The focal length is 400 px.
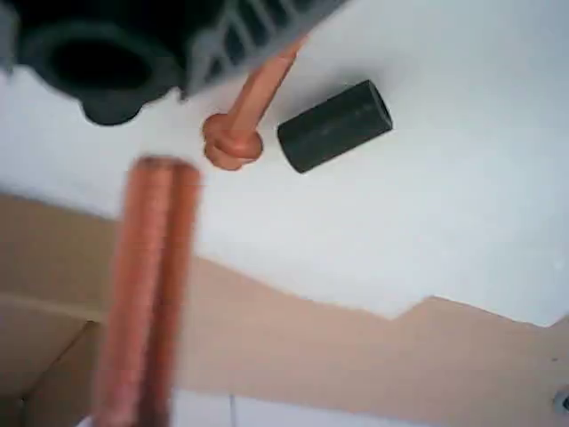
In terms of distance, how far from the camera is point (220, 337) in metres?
0.24

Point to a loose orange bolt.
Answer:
(234, 142)

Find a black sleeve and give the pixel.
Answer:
(336,124)

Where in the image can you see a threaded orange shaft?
(147, 284)

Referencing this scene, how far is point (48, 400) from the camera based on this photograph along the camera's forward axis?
23.2 cm
